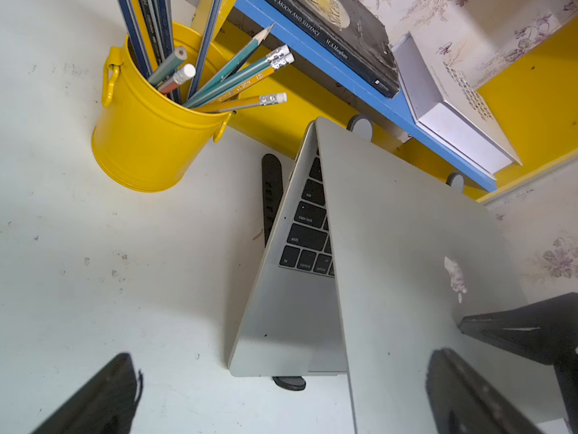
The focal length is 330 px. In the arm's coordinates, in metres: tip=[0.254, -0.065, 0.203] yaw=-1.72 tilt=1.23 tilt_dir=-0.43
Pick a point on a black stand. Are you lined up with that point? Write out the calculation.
Black stand: pixel (272, 185)
Going straight down, the gripper lands at: (103, 416)
Error right in the image ≈ 0.125 m
Error up in the image ≈ 0.232 m
Image right, in the arm's axes = (cos(yaw), sin(yaw)) = (cos(-1.72), sin(-1.72)) = (-0.149, -0.989)
Image up, in the arm's axes = (-sin(yaw), cos(yaw)) = (0.989, -0.149)
Move = error right · image right + error up · image up = 0.125 · (-0.149, -0.989) + 0.232 · (0.989, -0.149) = (0.211, -0.158) m
New position = tip + move = (0.254, -0.065) + (0.211, -0.158) = (0.465, -0.223) m
Distance to move = √(0.211² + (-0.158)²) = 0.264 m
Lined up (within 0.02 m)? 0.264 ≥ 0.02, so no
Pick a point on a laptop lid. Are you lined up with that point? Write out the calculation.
Laptop lid: pixel (396, 246)
Going straight down, the gripper lands at: (103, 416)
Error right in the image ≈ 0.137 m
Error up in the image ≈ 0.096 m
Image right, in the arm's axes = (cos(yaw), sin(yaw)) = (cos(-1.72), sin(-1.72)) = (-0.149, -0.989)
Image up, in the arm's axes = (-sin(yaw), cos(yaw)) = (0.989, -0.149)
Move = error right · image right + error up · image up = 0.137 · (-0.149, -0.989) + 0.096 · (0.989, -0.149) = (0.075, -0.150) m
New position = tip + move = (0.254, -0.065) + (0.075, -0.150) = (0.329, -0.215) m
Distance to move = √(0.075² + (-0.150)²) = 0.168 m
Lined up (within 0.02 m)? 0.168 ≥ 0.02, so no
